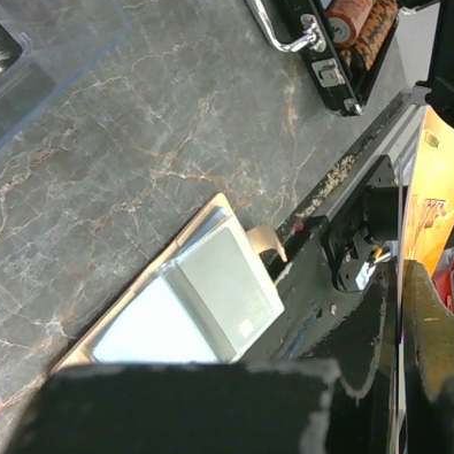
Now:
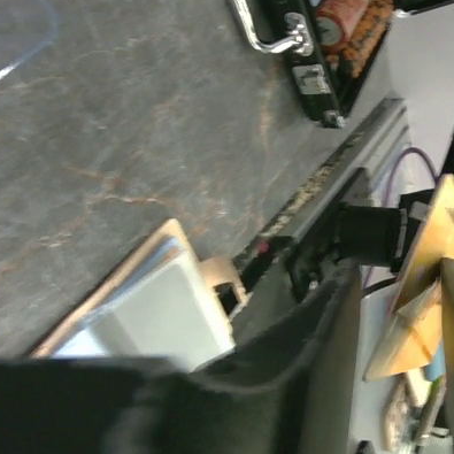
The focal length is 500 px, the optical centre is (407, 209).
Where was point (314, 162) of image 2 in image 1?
[338, 149]
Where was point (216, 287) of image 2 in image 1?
[262, 253]
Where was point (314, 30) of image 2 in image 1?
[326, 29]
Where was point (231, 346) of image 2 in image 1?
[282, 307]
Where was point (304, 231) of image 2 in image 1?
[334, 211]
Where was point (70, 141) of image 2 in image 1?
[136, 127]
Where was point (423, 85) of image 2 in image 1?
hidden
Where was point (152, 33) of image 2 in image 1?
[191, 39]
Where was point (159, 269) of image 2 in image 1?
[212, 231]
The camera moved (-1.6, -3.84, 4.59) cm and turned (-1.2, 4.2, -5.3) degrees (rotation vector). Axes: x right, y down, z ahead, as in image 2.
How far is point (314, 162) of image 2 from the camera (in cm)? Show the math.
Match in image 1: (338, 149)
Lens distortion: small
Without the rotation = (338, 149) rotated by (1.2, -4.2, 5.3) degrees = (306, 130)
Shift in y = 130 − 162 = -32 px
Pixels from centre = 130 − 209 = -79 px
Depth = (focal length × move down − pixels from centre × move ahead) ÷ shift = (500 × (-3.84) − (-79) × 4.59) ÷ (-32) = (-1920 − (-362.61)) ÷ (-32) = -1557.39 ÷ (-32) = 48.7 cm
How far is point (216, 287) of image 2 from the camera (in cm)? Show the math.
Match in image 1: (262, 253)
Lens distortion: small
Without the rotation = (262, 253) rotated by (1.2, -4.2, 5.3) degrees = (219, 228)
Shift in y = 228 − 287 = -59 px
Pixels from centre = 228 − 209 = 19 px
Depth = (focal length × move down − pixels from centre × move ahead) ÷ shift = (500 × (-3.84) − 19 × 4.59) ÷ (-59) = (-1920 − 87.21) ÷ (-59) = -2007.21 ÷ (-59) = 34.0 cm
